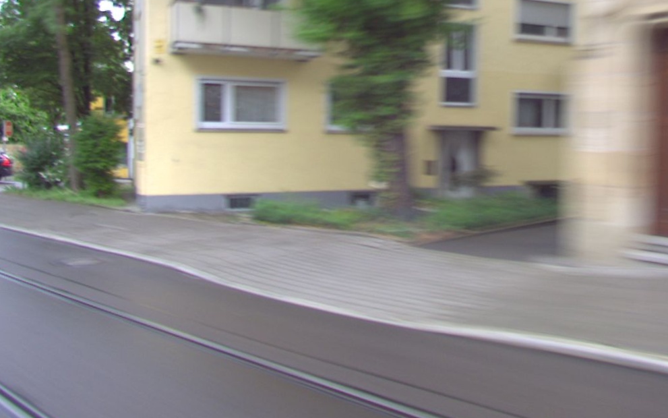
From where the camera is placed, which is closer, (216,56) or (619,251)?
(619,251)

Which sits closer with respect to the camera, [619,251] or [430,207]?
[619,251]

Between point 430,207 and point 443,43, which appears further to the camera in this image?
point 430,207

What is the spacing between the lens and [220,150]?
18.1 metres

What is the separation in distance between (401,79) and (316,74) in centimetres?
731

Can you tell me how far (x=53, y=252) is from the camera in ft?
41.6

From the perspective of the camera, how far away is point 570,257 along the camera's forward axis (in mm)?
9579

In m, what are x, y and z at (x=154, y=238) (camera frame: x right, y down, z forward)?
(-3.33, 0.50, 13.54)

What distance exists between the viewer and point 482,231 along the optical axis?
12.5 metres

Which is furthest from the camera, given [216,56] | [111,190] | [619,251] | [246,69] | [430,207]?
[111,190]

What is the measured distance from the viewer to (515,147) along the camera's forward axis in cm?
2065

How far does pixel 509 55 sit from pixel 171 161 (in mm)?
10348

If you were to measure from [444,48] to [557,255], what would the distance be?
13.2 feet

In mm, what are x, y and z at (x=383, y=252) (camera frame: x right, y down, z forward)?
(790, 650, 10537)

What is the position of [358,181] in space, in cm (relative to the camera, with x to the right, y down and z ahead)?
(72, -77, 1926)

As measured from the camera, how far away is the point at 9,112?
162 ft

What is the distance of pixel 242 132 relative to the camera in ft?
60.0

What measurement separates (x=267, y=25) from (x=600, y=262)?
36.5ft

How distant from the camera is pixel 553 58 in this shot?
2066 cm

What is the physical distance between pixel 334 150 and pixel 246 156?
2387 millimetres

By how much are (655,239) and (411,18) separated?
494cm

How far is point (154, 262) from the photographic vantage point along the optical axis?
10.6 metres

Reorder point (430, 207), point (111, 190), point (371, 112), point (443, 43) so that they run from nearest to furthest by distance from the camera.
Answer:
point (443, 43) < point (371, 112) < point (430, 207) < point (111, 190)
